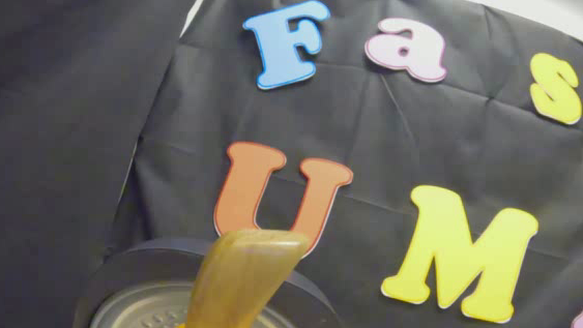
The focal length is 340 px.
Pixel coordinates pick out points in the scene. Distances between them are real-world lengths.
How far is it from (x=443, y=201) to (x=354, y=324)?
37.6 centimetres

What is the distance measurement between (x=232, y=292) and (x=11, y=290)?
938mm

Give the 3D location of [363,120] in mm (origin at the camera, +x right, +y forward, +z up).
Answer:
(190, 835, 127)

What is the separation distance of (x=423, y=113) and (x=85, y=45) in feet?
3.061

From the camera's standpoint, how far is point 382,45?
2.944ft

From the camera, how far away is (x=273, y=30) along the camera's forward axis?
0.985 m

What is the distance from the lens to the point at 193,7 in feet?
3.516

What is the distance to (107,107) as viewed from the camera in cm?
80.4

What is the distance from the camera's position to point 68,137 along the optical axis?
0.743 metres

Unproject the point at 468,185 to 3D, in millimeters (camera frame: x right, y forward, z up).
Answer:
(440, 729, -46)

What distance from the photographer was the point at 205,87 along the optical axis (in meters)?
0.937

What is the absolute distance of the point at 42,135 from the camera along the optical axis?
26.64 inches

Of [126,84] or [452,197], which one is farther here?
[126,84]

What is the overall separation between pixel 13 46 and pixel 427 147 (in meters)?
1.071

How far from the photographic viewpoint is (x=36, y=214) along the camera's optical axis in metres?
0.669

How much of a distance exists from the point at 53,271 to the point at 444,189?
106.8 cm

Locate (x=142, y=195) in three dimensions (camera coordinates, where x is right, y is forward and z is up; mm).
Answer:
(-394, 811, -91)

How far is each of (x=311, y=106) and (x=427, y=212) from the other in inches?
16.69

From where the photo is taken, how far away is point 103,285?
18.1 centimetres

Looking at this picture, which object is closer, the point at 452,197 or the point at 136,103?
the point at 452,197
